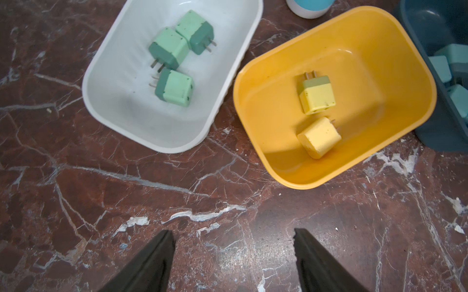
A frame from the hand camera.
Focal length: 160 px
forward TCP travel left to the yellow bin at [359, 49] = 23.9 cm.
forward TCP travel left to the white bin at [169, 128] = 17.6 cm.
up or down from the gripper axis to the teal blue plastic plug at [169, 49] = Up.
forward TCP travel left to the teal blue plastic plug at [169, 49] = 21.4 cm.
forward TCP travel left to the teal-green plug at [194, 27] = 23.3 cm.
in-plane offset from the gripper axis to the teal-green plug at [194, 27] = 5.9 cm to the left; 12.4 cm up.
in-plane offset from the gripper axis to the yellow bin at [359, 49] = 20.5 cm to the right; 9.8 cm up.
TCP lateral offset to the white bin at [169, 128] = 9.9 cm to the left.
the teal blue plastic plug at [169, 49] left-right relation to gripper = Left.
